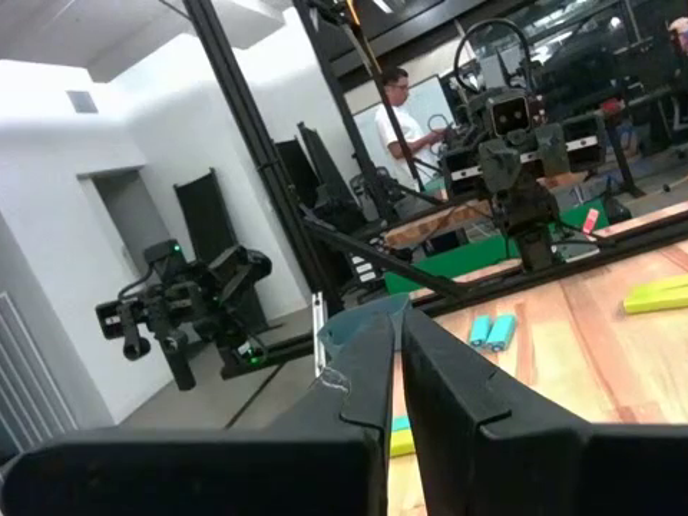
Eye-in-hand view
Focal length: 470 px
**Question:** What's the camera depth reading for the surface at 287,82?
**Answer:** Roughly 411 cm.

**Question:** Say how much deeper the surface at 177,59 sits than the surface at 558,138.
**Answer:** Roughly 367 cm.

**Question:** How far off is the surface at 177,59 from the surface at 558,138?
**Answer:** Roughly 438 cm.

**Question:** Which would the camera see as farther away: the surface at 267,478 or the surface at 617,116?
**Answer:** The surface at 617,116.

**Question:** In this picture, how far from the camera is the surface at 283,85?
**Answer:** Roughly 413 cm.

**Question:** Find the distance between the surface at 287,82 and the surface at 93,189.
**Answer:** Roughly 193 cm.

